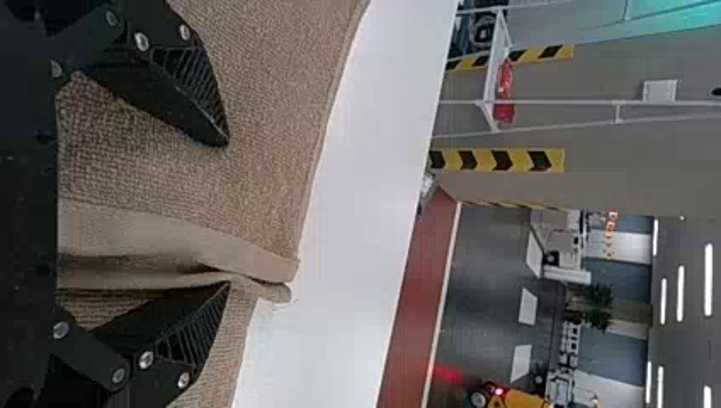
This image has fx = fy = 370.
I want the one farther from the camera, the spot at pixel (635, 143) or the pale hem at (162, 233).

The spot at pixel (635, 143) is further away.

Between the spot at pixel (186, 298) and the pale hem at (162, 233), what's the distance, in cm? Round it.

~3 cm

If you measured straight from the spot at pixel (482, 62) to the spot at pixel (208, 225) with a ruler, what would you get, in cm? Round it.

234 cm or so.

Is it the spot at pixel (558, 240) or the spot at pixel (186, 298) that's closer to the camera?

The spot at pixel (186, 298) is nearer.

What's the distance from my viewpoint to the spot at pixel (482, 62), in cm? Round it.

221 cm.

